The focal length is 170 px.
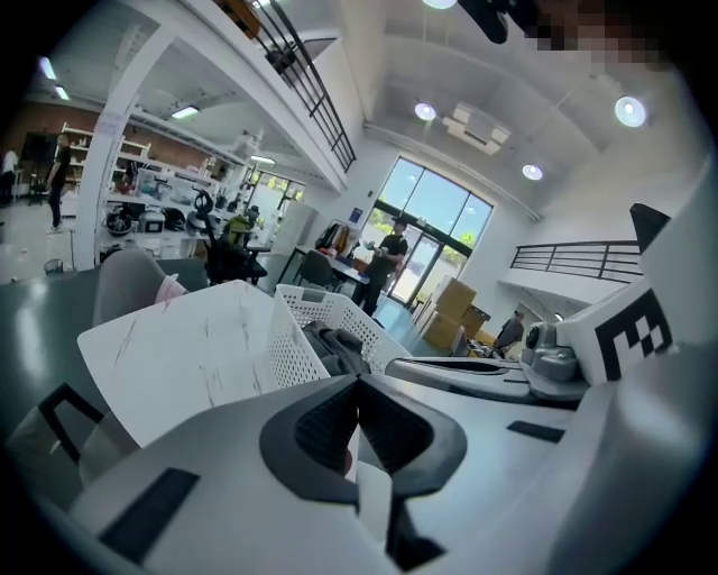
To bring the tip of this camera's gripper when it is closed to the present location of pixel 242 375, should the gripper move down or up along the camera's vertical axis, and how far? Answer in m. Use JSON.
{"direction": "down", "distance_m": 0.166}

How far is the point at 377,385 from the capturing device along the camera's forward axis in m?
0.09

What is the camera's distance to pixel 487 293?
15.405 feet

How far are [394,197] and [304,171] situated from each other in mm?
3101

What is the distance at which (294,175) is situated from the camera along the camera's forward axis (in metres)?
5.09

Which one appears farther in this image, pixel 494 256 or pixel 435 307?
pixel 494 256

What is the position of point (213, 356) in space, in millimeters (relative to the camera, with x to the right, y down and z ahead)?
(-378, 177, 347)

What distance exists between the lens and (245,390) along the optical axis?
323mm

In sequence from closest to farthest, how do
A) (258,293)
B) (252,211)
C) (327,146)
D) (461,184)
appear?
1. (258,293)
2. (327,146)
3. (461,184)
4. (252,211)

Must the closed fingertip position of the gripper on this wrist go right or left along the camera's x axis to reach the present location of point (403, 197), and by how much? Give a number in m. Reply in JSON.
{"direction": "right", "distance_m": 1.377}

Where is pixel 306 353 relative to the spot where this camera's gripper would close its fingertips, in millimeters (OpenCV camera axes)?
(-97, 58, 167)

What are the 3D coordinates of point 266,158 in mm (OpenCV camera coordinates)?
(-2475, -3493, 3582)

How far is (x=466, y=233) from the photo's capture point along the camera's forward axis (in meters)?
4.69

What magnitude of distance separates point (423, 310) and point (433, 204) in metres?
3.27

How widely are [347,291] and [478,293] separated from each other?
4.14 metres

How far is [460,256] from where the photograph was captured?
4.83 meters

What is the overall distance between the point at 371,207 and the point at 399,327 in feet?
11.78

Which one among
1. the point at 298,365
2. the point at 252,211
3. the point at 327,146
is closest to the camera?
the point at 298,365

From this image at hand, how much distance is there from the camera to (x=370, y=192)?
4.81 meters

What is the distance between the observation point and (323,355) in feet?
1.20

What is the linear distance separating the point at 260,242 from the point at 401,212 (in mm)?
4873

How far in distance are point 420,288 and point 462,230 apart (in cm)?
228.2

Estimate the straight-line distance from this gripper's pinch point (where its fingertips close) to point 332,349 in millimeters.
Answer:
296

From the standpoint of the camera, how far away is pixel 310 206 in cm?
515.4

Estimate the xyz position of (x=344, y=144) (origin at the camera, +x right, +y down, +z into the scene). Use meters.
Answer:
(-0.378, -3.998, 3.865)

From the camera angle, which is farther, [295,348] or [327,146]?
[327,146]

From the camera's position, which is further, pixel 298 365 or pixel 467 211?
pixel 467 211
